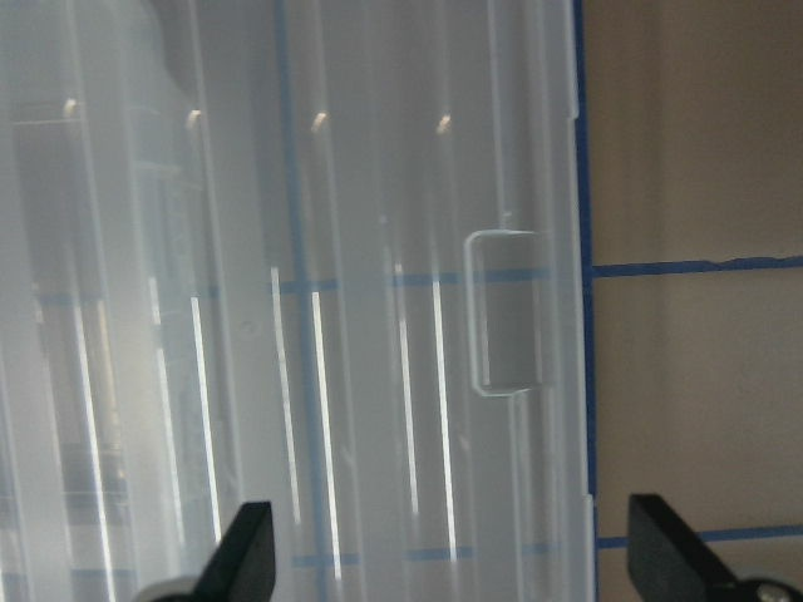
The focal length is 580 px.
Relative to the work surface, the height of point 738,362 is 0 inches.
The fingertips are 13 inches off the work surface.
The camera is 19 inches above the work surface.
